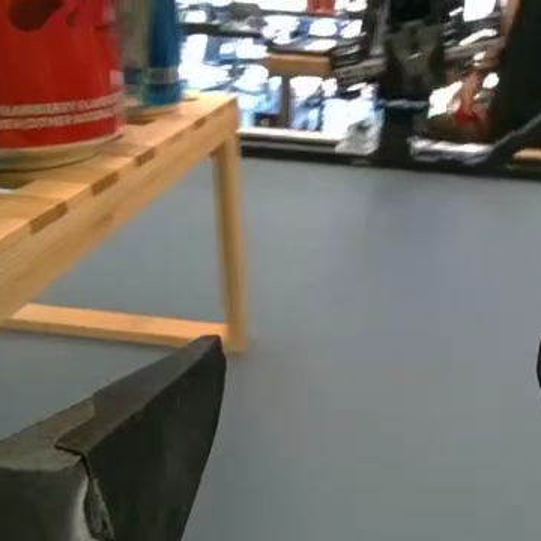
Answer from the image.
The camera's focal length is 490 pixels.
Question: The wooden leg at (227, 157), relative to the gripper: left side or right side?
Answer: left

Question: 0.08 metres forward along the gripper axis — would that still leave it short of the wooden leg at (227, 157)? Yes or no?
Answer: yes

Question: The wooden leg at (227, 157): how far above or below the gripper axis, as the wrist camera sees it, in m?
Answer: up: 0.024

